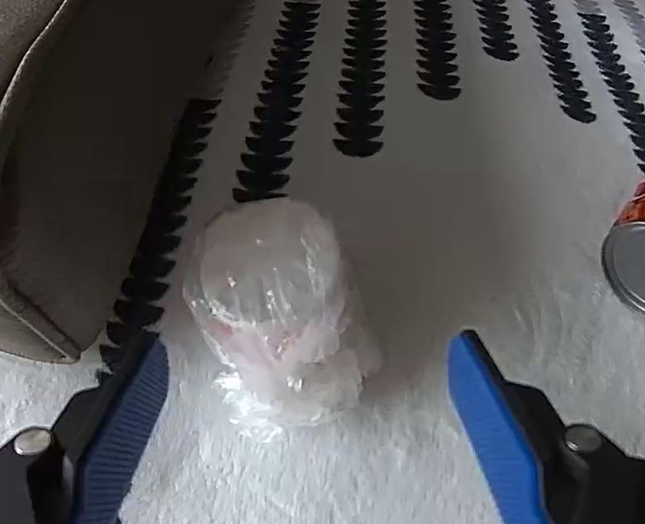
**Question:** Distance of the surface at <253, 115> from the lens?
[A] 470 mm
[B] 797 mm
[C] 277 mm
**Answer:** C

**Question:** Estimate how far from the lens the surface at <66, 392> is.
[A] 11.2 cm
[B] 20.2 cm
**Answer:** B

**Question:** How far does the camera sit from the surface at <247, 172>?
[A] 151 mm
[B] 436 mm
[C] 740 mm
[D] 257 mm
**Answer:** D

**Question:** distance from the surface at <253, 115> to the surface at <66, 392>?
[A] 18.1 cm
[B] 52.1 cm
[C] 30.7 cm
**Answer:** A

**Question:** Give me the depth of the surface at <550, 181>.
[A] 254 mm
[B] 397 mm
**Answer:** A

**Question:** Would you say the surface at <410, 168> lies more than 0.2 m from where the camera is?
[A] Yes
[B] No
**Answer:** A

